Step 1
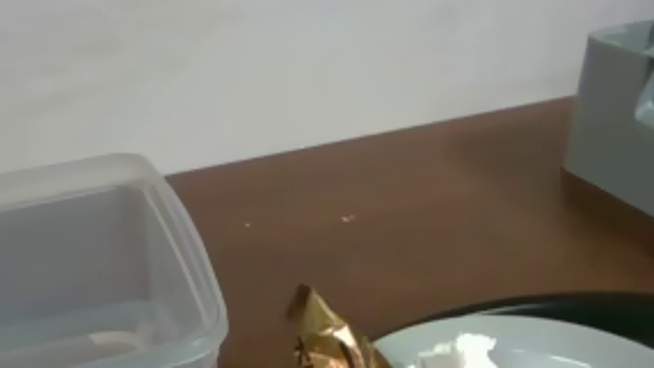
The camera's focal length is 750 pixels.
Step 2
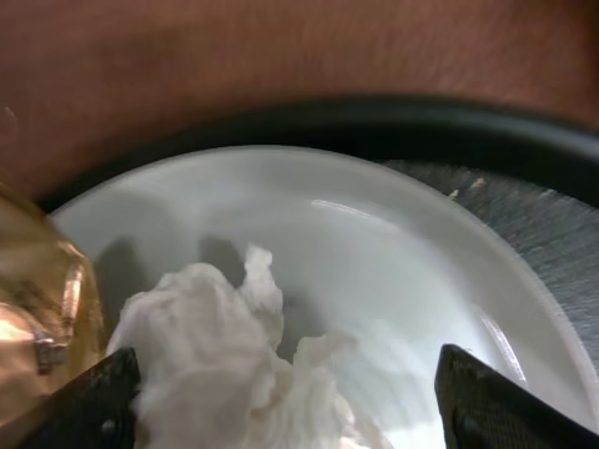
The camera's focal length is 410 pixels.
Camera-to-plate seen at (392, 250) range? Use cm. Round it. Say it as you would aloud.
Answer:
fourteen centimetres
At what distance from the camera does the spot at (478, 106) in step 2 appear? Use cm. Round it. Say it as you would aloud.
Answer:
fourteen centimetres
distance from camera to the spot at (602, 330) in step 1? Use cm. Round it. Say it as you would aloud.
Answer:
thirty-seven centimetres
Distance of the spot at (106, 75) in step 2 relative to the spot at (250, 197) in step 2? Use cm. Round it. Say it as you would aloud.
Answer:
eight centimetres
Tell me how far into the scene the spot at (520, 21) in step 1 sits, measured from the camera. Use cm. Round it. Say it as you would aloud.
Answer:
seventy-three centimetres
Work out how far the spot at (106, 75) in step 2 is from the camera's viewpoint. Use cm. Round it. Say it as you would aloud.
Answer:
fifteen centimetres
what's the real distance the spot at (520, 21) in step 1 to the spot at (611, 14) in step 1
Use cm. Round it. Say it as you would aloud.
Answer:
ten centimetres
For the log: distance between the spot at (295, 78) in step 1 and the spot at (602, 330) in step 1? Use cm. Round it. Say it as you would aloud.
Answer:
thirty-six centimetres
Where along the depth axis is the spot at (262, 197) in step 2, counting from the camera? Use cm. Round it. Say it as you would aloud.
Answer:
thirteen centimetres
